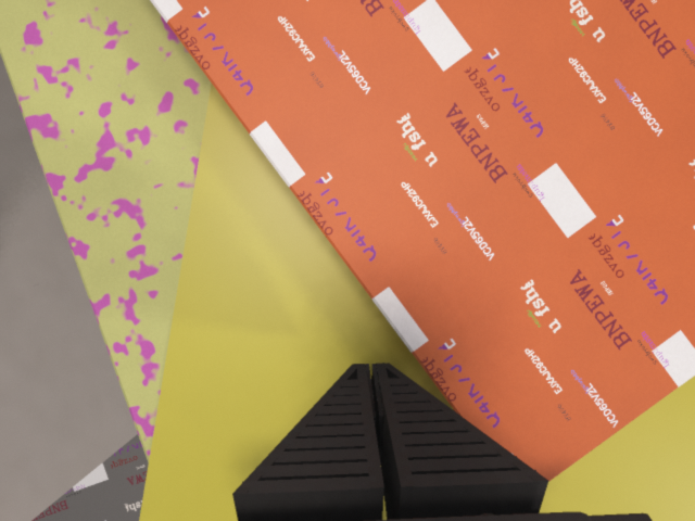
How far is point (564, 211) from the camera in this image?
0.390 feet

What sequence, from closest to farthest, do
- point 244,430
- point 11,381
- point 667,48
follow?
point 667,48 < point 244,430 < point 11,381

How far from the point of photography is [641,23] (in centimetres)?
11.8

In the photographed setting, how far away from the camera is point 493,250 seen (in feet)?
0.39

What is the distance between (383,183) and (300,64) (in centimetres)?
4.3

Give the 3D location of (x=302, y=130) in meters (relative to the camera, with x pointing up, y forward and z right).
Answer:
(0.038, 0.120, -0.013)

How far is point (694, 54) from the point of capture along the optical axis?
118 mm

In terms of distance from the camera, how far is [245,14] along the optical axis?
12.0cm

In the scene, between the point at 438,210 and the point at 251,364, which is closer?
the point at 438,210

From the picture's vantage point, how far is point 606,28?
0.12 metres

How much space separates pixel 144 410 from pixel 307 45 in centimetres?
13.8

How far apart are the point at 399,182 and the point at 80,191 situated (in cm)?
11.8

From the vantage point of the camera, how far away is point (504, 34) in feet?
0.39

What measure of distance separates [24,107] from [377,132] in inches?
5.27

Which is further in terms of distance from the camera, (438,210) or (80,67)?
(80,67)

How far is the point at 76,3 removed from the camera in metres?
0.15

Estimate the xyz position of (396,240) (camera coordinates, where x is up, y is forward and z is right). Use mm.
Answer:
(6, 119, 14)
